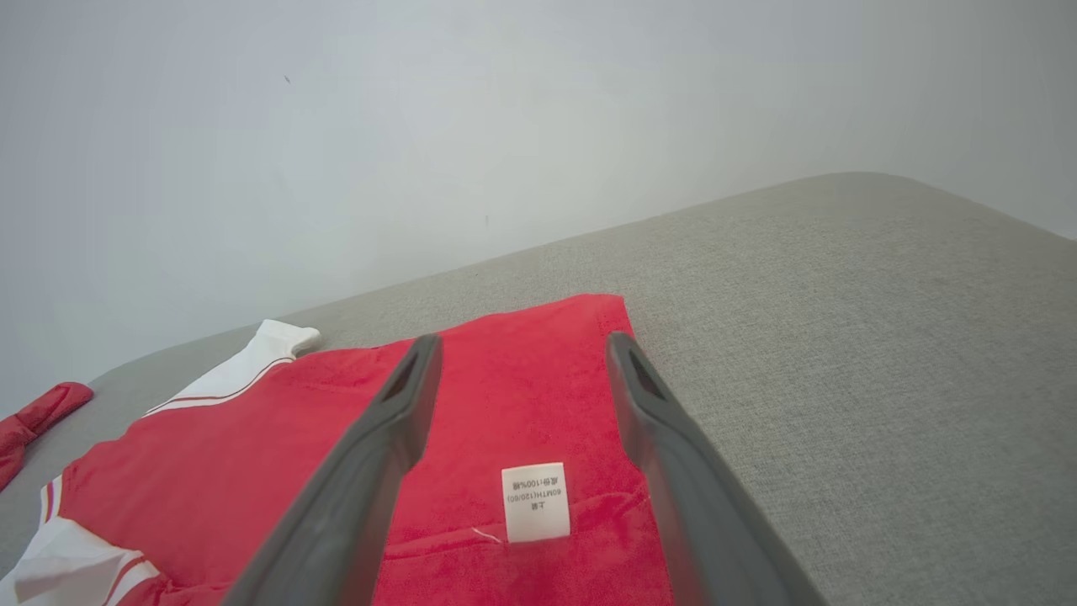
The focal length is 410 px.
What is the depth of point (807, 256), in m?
0.282
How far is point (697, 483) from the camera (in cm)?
6.6
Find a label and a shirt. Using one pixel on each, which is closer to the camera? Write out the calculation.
Label: at (534, 500), depth ≈ 16.0 cm
Shirt: at (533, 387), depth ≈ 23.1 cm
Comparison: 16.0 < 23.1
Closer: label
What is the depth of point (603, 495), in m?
0.168
